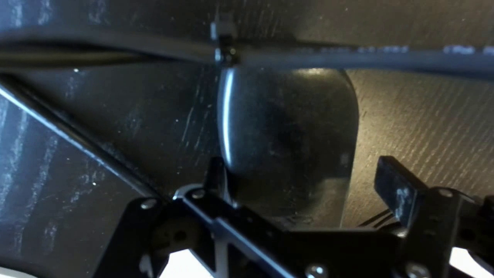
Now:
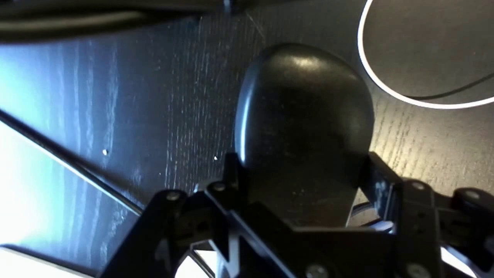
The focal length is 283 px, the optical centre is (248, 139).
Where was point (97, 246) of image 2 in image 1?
[38, 226]
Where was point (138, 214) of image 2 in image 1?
[125, 182]
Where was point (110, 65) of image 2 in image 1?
out of view
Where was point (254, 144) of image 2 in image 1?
moved
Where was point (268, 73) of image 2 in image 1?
moved
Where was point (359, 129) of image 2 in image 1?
moved
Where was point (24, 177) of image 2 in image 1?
out of view
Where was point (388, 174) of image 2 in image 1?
on the gripper
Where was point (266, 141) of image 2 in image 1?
moved
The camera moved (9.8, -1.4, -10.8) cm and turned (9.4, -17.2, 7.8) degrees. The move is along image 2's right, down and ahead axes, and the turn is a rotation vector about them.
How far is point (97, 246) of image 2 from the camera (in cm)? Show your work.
Same point in image 1: (38, 226)
Lens distortion: small
With the camera's turn undone = (38, 226) rotated by (-9.4, 17.2, -7.8) degrees = (154, 283)
Shift in x = 154 - 97 = 57 px
Pixels from centre = 154 - 248 = -94 px
Depth = (focal length * move right - pixels from centre * move ahead) / shift = (283 * 9.8 - (-94) * (-10.8)) / 57 = (2773.4 - 1015.2) / 57 = 1758.2 / 57 = 30.8 cm
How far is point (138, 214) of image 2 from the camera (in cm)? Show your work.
Same point in image 1: (125, 182)
Lens distortion: small
With the camera's turn undone = (125, 182) rotated by (-9.4, 17.2, -7.8) degrees = (223, 236)
Shift in x = 223 - 138 = 85 px
Pixels from centre = 223 - 248 = -25 px
Depth = (focal length * move right - pixels from centre * move ahead) / shift = (283 * 9.8 - (-25) * (-10.8)) / 85 = (2773.4 - 270) / 85 = 2503.4 / 85 = 29.5 cm
